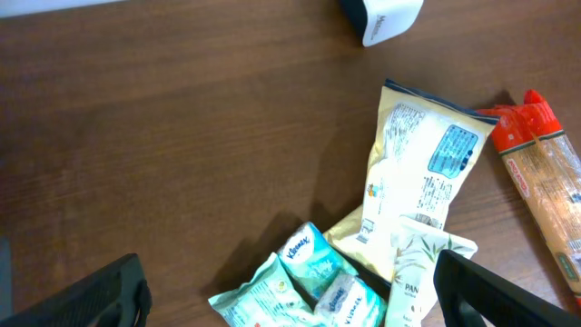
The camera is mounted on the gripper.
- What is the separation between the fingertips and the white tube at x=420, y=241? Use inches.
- roughly 9.9 in
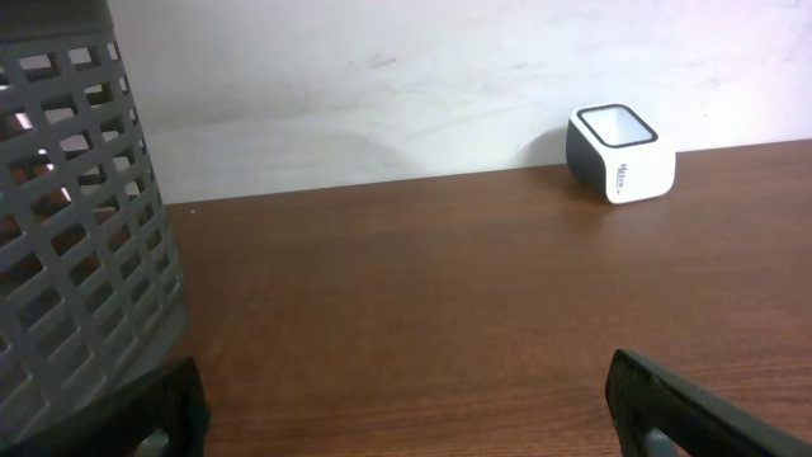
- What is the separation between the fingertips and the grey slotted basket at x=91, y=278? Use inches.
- roughly 10.6 in
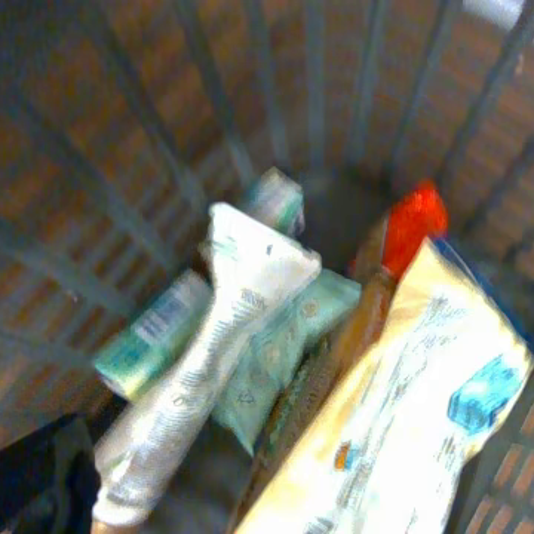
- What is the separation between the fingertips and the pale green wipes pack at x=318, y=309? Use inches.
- roughly 8.1 in
